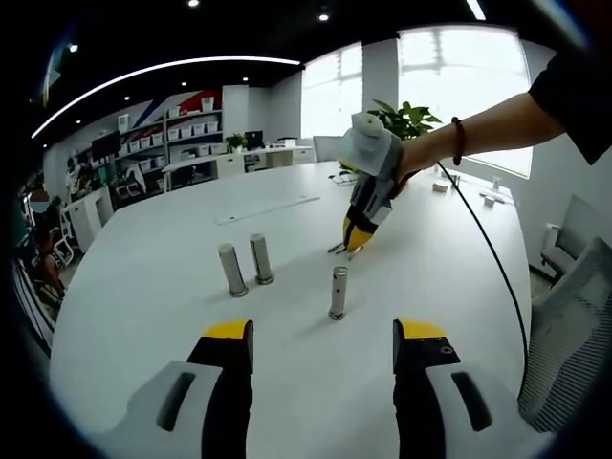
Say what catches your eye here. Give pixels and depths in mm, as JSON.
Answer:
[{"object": "leafy plant", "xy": [411, 117], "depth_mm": 652}]

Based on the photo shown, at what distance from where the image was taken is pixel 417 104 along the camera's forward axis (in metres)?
1.979

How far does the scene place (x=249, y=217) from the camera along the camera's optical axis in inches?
17.74

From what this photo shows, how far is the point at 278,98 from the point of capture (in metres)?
4.522

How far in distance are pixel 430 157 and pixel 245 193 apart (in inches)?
22.36

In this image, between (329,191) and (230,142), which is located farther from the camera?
(230,142)

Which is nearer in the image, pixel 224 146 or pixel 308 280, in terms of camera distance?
pixel 308 280

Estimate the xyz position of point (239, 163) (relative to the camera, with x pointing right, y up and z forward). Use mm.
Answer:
(-1174, 1026, 2733)

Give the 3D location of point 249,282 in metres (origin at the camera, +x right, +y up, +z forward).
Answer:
(-0.092, -0.066, 0.253)

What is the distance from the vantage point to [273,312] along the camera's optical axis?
21.0cm

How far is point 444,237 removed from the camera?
36.5 cm

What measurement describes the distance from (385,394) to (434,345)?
3.73 inches

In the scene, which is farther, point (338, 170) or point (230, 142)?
point (230, 142)

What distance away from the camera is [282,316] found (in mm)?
206

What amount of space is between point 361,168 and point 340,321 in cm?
18.1

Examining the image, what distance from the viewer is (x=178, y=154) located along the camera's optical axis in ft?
12.402

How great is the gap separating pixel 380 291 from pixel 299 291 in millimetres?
101

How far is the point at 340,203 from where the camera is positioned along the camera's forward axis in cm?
53.7
